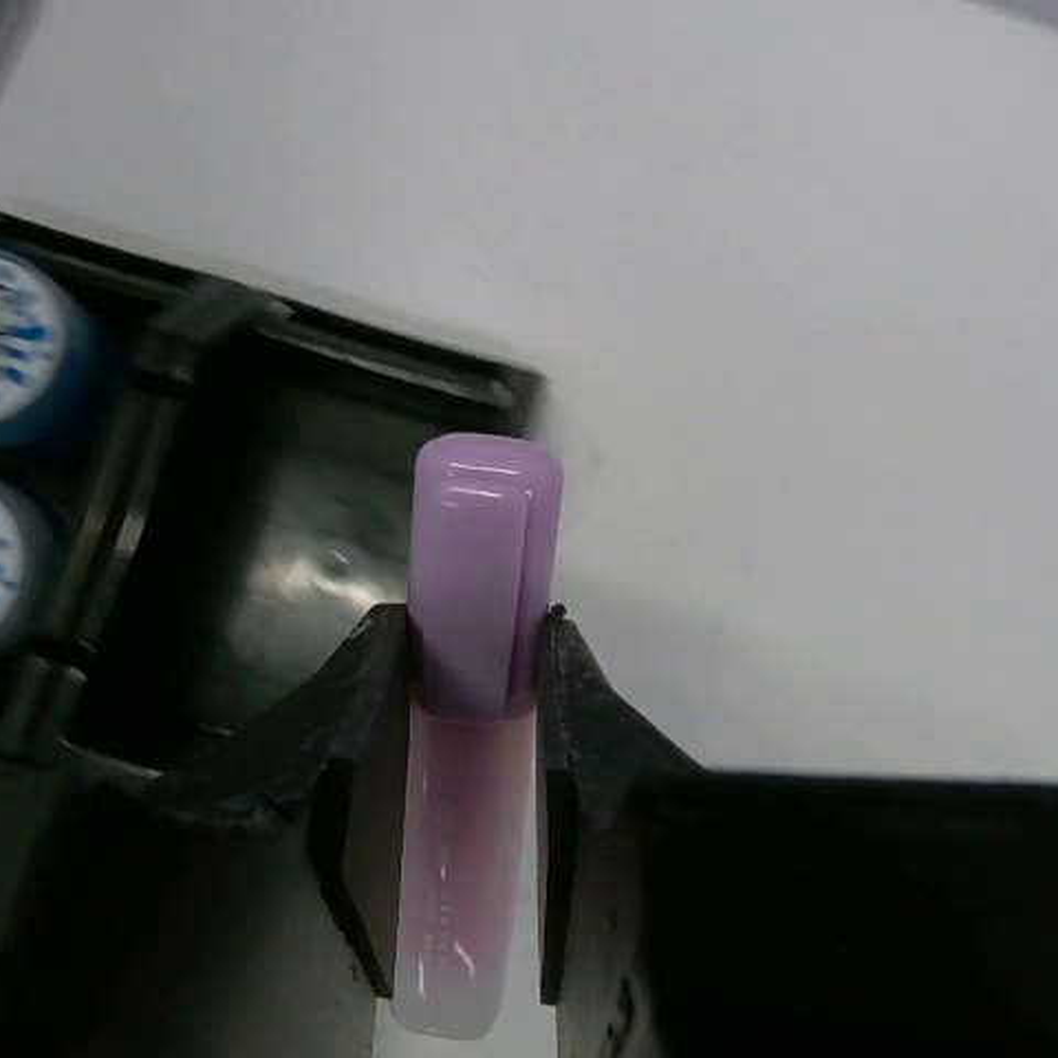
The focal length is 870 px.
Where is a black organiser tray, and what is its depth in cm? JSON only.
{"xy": [230, 505], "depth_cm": 34.5}
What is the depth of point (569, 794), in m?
0.078
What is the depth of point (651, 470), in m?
0.359
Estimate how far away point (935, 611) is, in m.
0.354
